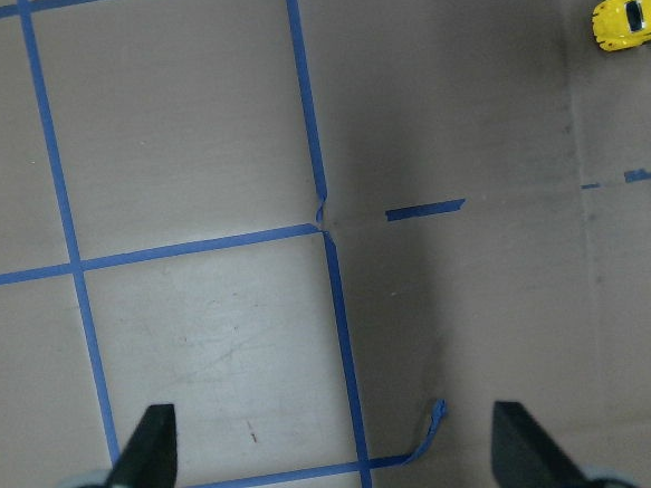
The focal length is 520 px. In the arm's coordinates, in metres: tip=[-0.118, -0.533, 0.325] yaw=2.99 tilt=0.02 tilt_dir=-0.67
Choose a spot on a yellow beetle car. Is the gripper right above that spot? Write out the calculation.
Yellow beetle car: at (622, 18)
Spot straight below the gripper: (315, 248)
Error right in the image: about 0.257 m
Error up in the image: about 0.198 m
Image right, in the arm's axes = (cos(yaw), sin(yaw)) = (cos(2.99), sin(2.99)) = (-0.989, 0.151)
Image up, in the arm's axes = (-sin(yaw), cos(yaw)) = (-0.151, -0.989)
Move = error right * image right + error up * image up = 0.257 * (-0.989, 0.151) + 0.198 * (-0.151, -0.989) = (-0.284, -0.157) m
Target = tip + move = (-0.118, -0.533) + (-0.284, -0.157) = (-0.402, -0.690) m
Length of the move = sqrt((-0.284)^2 + (-0.157)^2) = 0.325 m
Lined up (within 0.02 m)? 0.325 >= 0.02, so no
